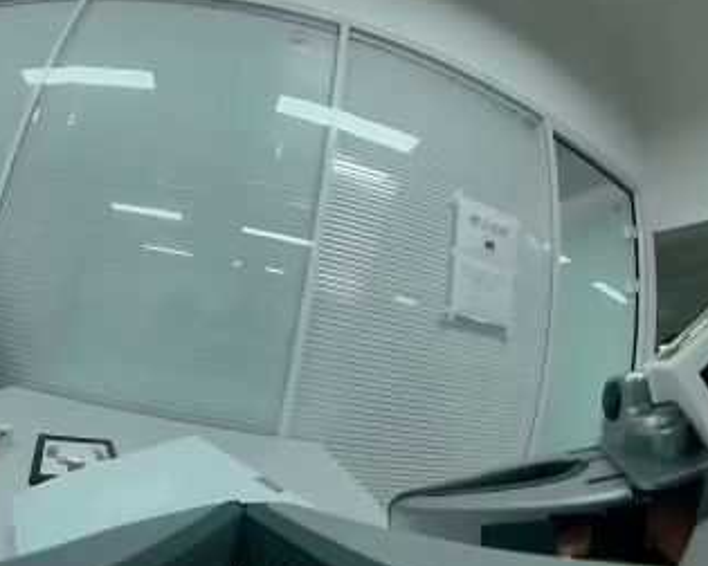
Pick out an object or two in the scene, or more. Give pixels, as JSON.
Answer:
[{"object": "folder", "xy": [142, 490]}]

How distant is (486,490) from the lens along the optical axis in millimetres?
132

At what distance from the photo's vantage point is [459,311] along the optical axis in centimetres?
130.3

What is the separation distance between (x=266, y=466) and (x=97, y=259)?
0.784 m

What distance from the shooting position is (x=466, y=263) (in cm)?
134.9

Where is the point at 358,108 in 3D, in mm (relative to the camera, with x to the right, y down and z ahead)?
(44, -661, 1293)

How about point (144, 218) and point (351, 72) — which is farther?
point (351, 72)

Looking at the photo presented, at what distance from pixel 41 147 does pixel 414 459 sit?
5.587 ft

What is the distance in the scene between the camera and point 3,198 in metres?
0.725

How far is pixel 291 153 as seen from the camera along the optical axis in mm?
1142

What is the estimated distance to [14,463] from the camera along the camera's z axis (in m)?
0.298

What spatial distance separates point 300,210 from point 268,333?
41.7 cm

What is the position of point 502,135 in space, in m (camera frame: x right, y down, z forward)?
(0.701, -0.672, 1.589)

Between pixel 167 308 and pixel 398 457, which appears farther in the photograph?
pixel 398 457

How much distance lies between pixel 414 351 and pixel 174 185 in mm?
972

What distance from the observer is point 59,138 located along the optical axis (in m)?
0.835

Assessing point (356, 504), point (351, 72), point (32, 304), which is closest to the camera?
point (356, 504)

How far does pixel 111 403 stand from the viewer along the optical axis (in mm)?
775
